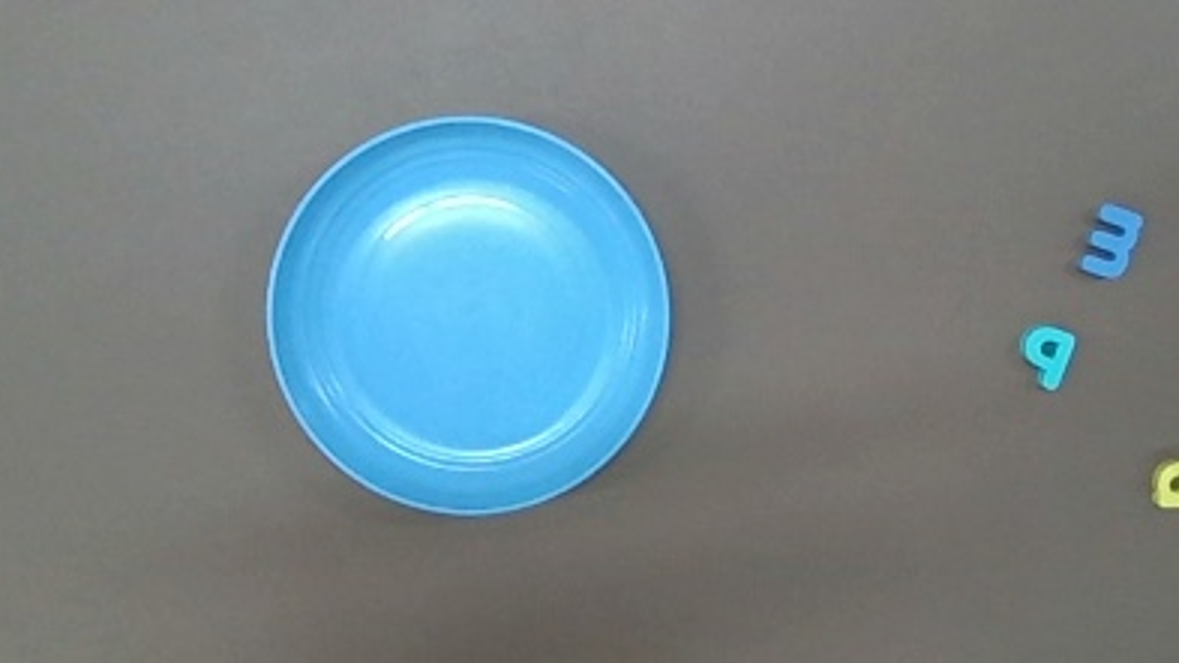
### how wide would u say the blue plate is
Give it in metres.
Approximately 0.196 meters

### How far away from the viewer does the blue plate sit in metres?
Approximately 0.587 meters

